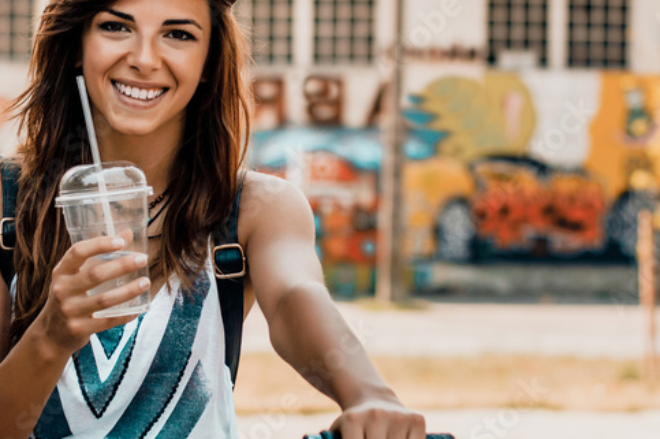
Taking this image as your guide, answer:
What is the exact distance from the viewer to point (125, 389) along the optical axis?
7.99 ft

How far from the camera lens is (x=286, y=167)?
28.1 metres

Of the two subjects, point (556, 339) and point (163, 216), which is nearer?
point (163, 216)

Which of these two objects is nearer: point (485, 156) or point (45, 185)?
point (45, 185)

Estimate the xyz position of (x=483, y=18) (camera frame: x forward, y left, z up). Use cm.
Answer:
(2882, -284, 373)

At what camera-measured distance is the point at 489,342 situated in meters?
18.8

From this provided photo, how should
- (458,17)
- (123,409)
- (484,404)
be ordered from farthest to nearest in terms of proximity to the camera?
1. (458,17)
2. (484,404)
3. (123,409)

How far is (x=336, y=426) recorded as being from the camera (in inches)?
86.8

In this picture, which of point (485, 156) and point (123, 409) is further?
point (485, 156)

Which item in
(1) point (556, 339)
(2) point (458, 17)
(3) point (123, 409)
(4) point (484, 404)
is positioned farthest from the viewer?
(2) point (458, 17)

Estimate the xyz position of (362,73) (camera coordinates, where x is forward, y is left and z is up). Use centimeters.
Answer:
(2866, -60, 269)

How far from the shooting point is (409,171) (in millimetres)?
29007

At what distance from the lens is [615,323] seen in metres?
22.6

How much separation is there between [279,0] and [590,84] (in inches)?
237

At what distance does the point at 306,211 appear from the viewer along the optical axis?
272cm

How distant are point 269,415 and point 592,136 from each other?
715 inches

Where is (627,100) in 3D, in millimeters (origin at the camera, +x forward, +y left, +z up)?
(28894, -5550, 2215)

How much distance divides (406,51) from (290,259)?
2651 centimetres

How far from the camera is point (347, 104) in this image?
28.6 meters

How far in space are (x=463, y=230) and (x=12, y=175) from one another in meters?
26.1

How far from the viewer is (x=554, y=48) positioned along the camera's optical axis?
29.1 metres

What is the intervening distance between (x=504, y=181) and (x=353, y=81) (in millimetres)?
3375

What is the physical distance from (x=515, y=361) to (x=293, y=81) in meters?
13.5
